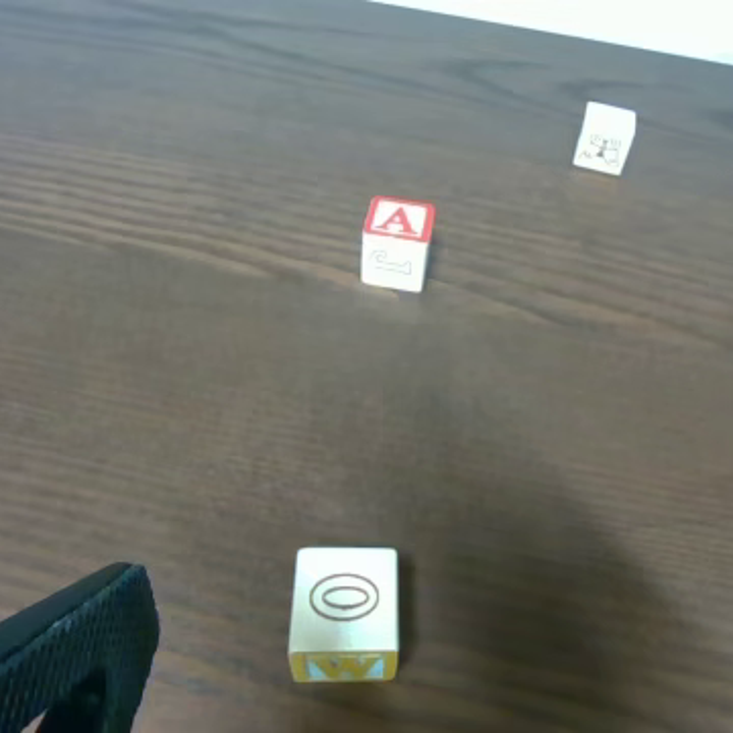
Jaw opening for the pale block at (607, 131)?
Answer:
2.9 centimeters
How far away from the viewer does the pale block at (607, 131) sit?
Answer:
39.1 centimeters
